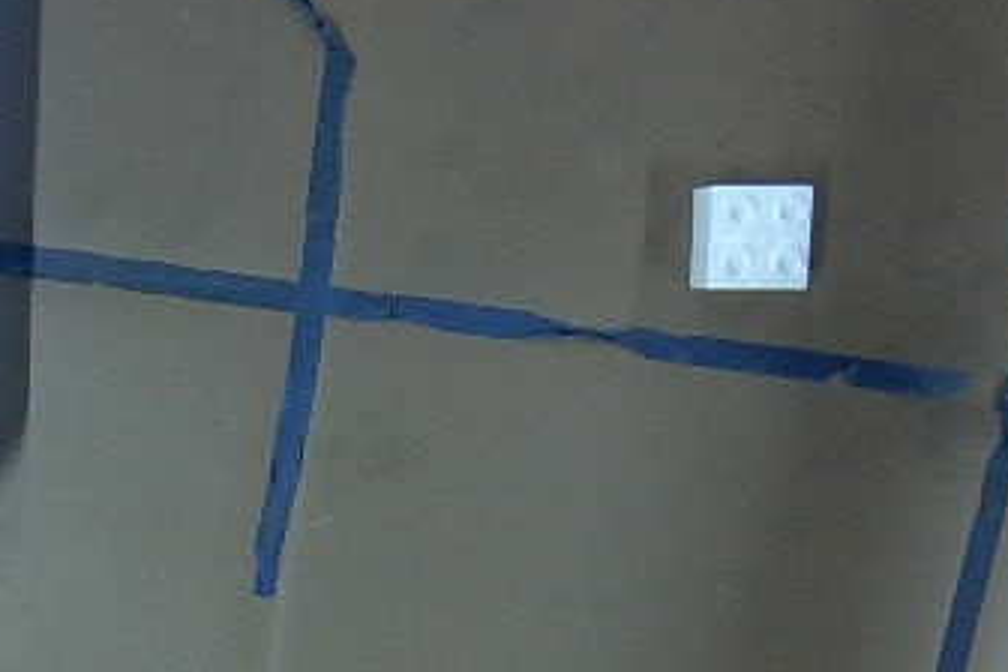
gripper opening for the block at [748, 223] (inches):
1.4
